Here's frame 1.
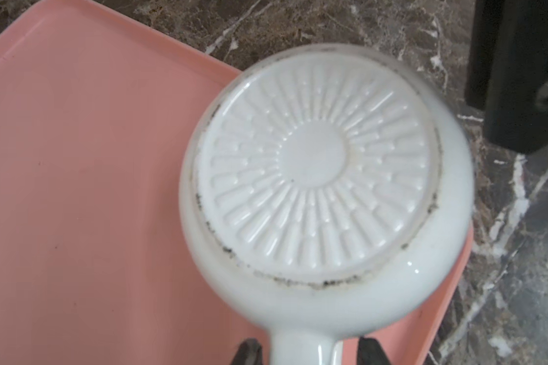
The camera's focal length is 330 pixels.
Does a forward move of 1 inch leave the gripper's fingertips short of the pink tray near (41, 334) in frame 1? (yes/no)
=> Yes
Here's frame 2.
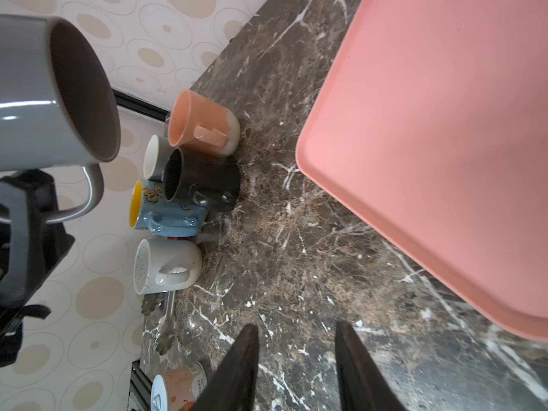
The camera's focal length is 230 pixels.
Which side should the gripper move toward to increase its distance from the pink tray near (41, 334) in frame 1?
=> Right
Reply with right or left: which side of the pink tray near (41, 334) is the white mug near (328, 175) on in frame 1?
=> Right
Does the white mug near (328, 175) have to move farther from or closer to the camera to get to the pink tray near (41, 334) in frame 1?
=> Farther
